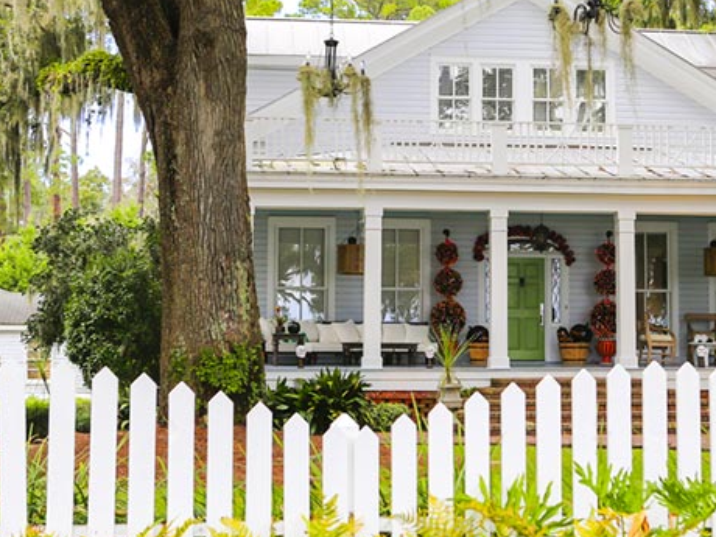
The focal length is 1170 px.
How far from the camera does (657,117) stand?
17645 millimetres

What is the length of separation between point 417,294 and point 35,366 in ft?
53.6

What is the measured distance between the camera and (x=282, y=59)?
60.8 ft

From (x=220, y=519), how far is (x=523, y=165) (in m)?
12.5

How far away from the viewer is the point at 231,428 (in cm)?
403

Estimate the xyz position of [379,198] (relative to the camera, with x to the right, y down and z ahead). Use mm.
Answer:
(281, -933, 15546)

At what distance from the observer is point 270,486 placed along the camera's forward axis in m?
4.03

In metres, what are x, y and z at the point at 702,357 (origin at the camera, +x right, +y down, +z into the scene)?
(4.94, 1.28, 16.54)

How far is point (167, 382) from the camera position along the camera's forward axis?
10892 mm

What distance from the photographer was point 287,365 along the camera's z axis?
16.8 metres

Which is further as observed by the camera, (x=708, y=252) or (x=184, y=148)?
(x=708, y=252)

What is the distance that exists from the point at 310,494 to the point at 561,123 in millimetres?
12032

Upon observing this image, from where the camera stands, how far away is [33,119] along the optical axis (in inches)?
767

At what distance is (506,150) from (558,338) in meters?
3.42

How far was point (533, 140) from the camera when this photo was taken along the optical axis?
16200 mm

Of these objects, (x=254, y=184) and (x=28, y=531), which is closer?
(x=28, y=531)

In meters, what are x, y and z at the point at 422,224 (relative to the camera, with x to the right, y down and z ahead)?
(0.98, -0.66, 17.76)

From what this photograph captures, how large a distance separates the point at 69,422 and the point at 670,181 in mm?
12835

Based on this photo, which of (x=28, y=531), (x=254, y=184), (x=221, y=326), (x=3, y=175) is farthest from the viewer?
(x=3, y=175)

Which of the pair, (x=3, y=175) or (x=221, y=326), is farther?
(x=3, y=175)

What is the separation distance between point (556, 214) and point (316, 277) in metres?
3.81

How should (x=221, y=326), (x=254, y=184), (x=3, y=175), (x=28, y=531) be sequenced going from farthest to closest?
(x=3, y=175), (x=254, y=184), (x=221, y=326), (x=28, y=531)

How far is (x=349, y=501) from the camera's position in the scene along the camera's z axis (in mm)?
4112
